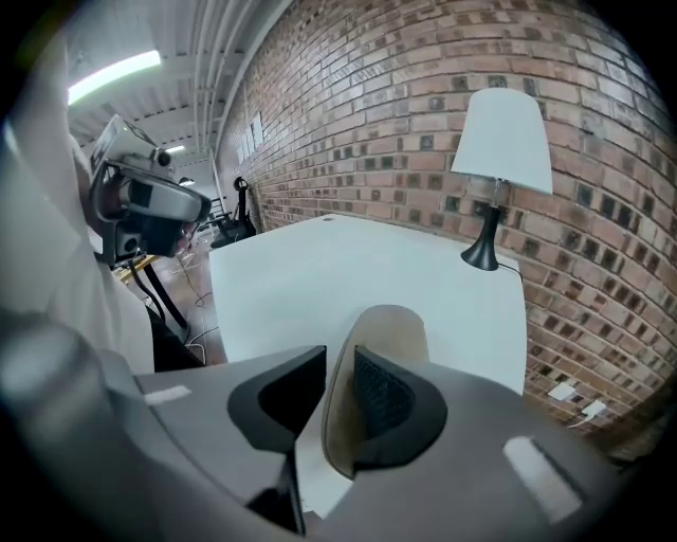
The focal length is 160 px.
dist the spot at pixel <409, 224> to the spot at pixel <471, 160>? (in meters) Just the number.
0.331

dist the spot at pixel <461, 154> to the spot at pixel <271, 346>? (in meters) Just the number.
0.454

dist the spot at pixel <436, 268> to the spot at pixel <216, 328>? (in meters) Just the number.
1.615

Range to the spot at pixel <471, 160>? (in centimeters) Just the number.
20.2

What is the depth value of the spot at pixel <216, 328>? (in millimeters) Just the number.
1143

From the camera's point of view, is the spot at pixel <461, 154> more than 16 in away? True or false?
False

